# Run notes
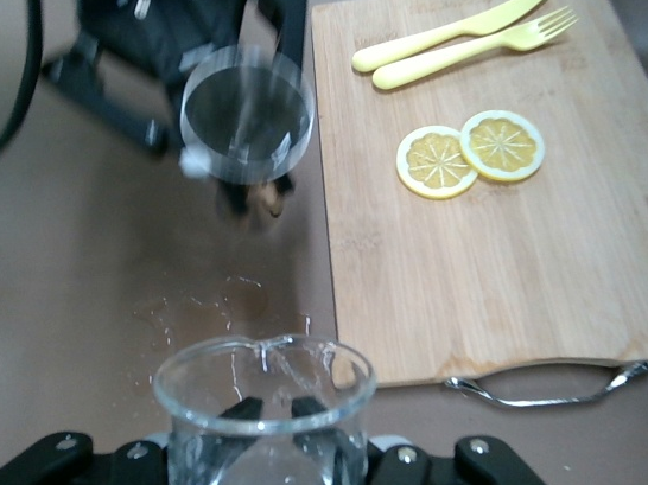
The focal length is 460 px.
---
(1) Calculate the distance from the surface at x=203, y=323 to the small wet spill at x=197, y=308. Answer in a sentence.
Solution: The straight-line distance between the surface at x=203, y=323 and the small wet spill at x=197, y=308 is 12 mm.
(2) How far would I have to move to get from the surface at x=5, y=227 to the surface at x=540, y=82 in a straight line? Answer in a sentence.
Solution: The actual distance between the surface at x=5, y=227 and the surface at x=540, y=82 is close to 442 mm.
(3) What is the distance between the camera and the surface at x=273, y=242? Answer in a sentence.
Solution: The surface at x=273, y=242 has a depth from the camera of 337 mm.
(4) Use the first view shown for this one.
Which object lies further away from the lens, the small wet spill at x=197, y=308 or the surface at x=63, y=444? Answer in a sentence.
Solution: Between the small wet spill at x=197, y=308 and the surface at x=63, y=444, the one lying at greater depth is the small wet spill at x=197, y=308.
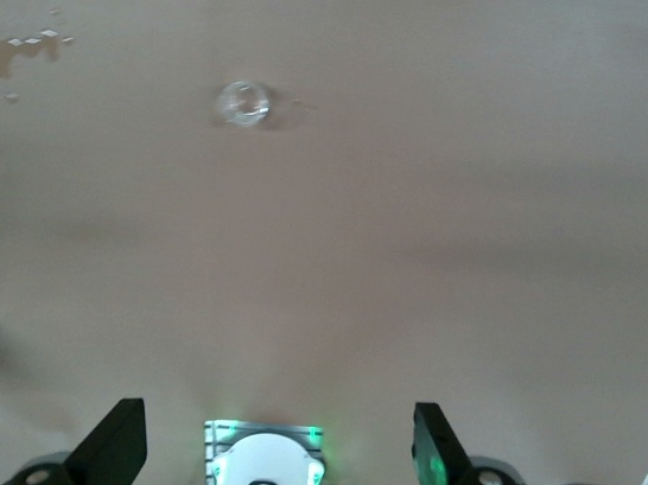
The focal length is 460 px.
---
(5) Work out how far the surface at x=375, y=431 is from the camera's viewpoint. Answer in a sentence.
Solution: The z-distance from the camera to the surface at x=375, y=431 is 765 mm.
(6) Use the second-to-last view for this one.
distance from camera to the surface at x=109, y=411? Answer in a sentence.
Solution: In camera coordinates, the surface at x=109, y=411 has a depth of 301 mm.
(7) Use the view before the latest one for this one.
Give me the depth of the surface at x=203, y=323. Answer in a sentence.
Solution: The camera is separated from the surface at x=203, y=323 by 318 mm.
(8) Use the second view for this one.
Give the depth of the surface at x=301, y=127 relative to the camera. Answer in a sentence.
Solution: The surface at x=301, y=127 sits 570 mm from the camera.
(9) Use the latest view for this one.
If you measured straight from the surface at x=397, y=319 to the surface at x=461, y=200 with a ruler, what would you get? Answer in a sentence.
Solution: Going straight from the surface at x=397, y=319 to the surface at x=461, y=200 covers 198 mm.
